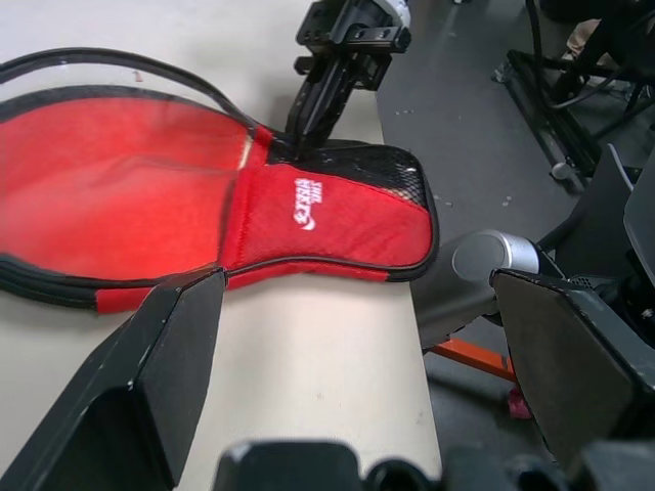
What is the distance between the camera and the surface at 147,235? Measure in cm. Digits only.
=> 20.7
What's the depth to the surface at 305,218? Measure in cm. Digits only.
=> 23.5
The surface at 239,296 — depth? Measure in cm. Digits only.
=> 22.5
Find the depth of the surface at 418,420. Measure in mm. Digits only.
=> 201
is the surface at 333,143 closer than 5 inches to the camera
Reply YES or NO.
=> NO.
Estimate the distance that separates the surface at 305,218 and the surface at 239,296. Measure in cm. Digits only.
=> 5.8
